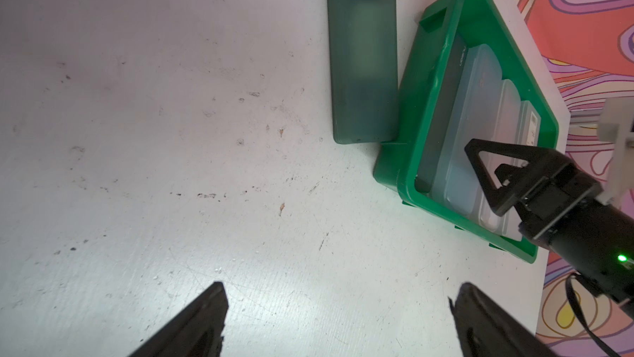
How far should I advance the hand so its fingertips are level with the green storage box at (479, 22)? Reply in plain English.
It's 278 millimetres.
What's the horizontal offset of the green storage box at (479, 22) from the tool tip in this view? Reply in plain English.
I'd say 175 millimetres right.
Looking at the wrist camera feed, what's the up/down separation between the green storage box at (479, 22) and the gripper's pointing line? Reply in plain English.
Go 99 millimetres up.
